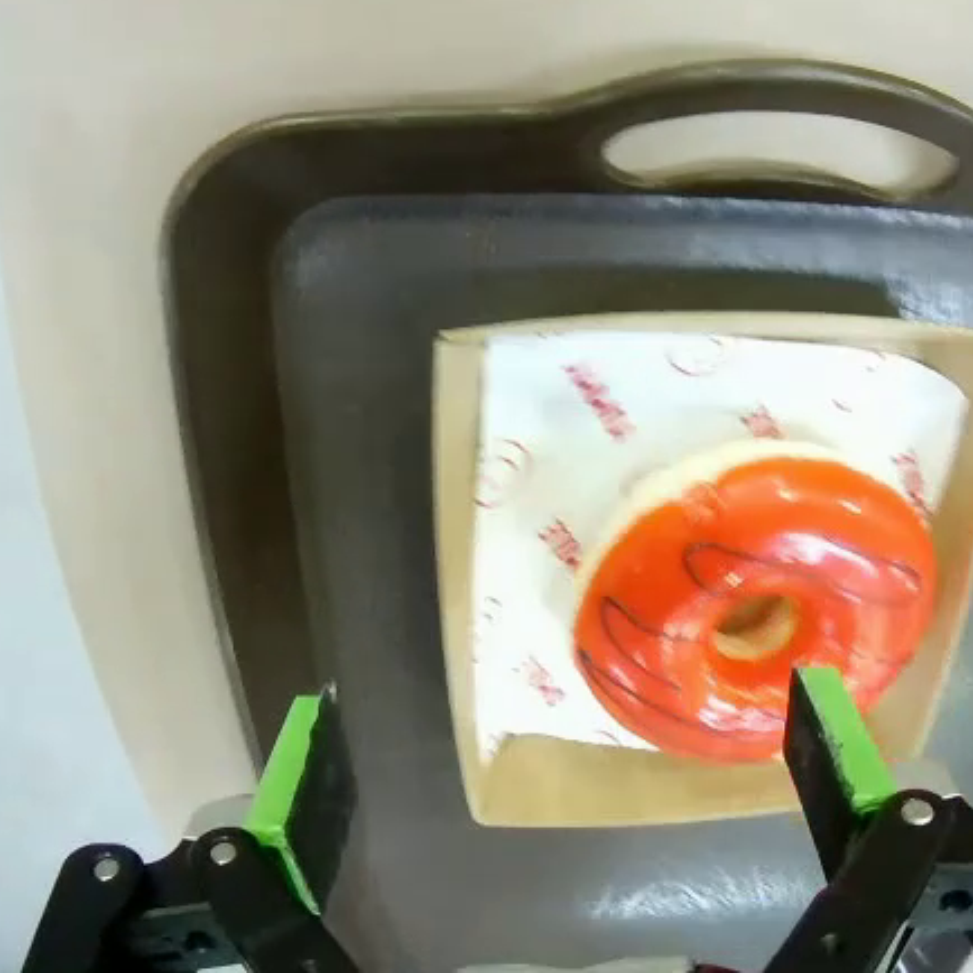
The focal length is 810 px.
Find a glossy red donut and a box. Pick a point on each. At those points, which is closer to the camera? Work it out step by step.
Glossy red donut: pixel (785, 563), depth ≈ 18.4 cm
Box: pixel (541, 781), depth ≈ 22.7 cm
Depths: 18.4 < 22.7
Answer: glossy red donut
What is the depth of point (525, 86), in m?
0.18
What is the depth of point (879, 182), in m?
0.19
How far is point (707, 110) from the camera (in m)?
0.16
